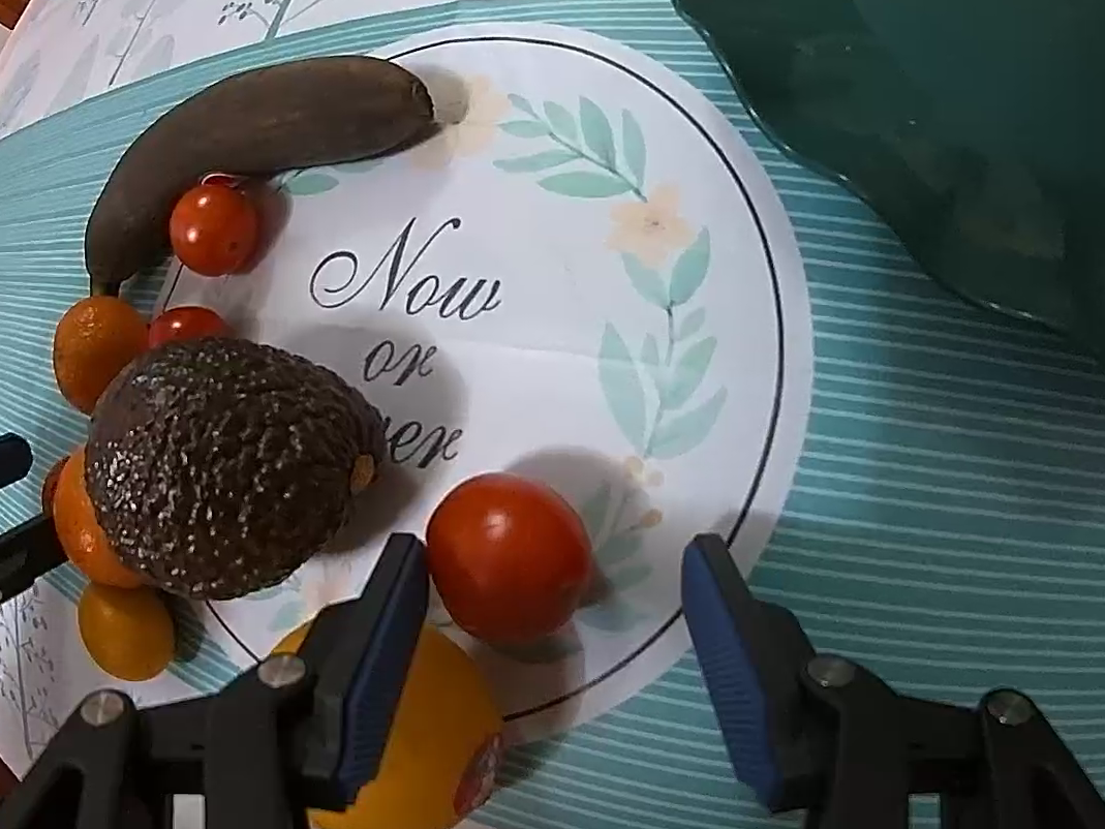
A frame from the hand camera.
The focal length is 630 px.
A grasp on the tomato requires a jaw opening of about 3.0cm.
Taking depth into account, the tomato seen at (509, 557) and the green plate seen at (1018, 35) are 18.1cm apart.
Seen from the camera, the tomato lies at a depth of 10.8cm.
